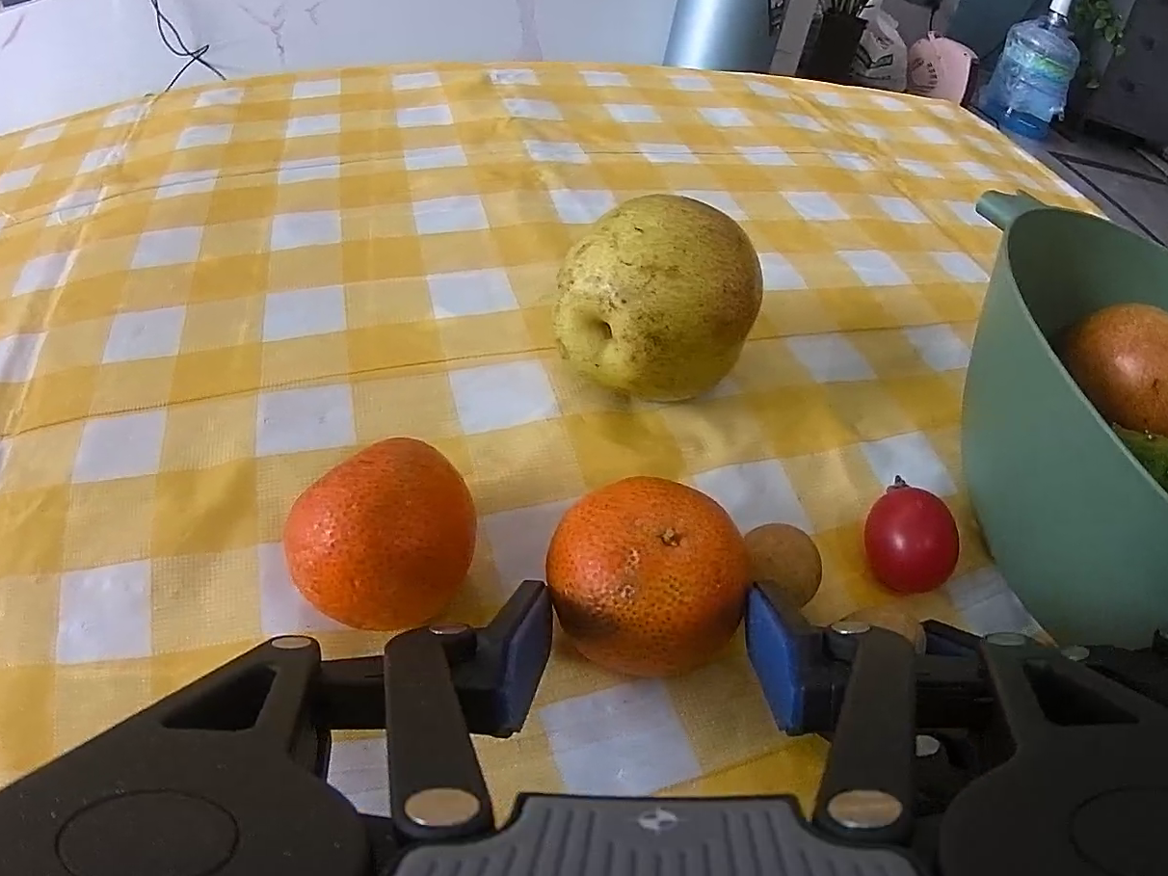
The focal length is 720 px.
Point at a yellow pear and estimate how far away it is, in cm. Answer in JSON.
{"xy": [660, 290], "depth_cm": 18.9}
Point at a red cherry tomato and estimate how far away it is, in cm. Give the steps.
Pixel: (912, 530)
Endpoints: (889, 588), (933, 494)
Apparent size = sqrt((933 - 889)^2 + (588 - 494)^2) = 104 px
True size: about 2.9 cm
Depth = focal length * true size / apparent size = 720 * 2.9 / 104 = 20.1 cm
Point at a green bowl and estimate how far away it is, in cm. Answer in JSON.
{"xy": [1094, 547], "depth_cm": 15.0}
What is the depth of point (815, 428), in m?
0.237
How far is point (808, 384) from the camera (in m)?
0.252
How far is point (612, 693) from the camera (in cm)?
16.0
